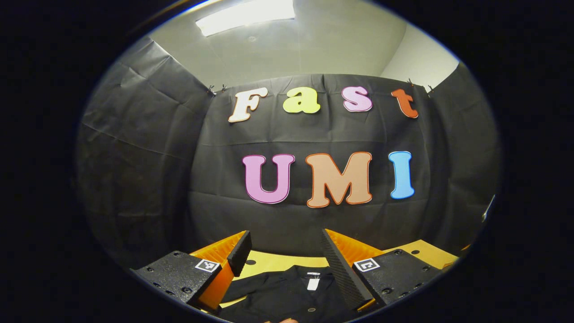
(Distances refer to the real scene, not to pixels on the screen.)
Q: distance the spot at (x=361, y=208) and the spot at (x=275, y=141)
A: 0.598m
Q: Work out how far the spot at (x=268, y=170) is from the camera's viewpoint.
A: 0.738m
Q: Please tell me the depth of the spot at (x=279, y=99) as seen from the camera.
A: 0.840m
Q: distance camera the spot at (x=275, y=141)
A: 0.768m
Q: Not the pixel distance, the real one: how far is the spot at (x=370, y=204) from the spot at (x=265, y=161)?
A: 0.600m
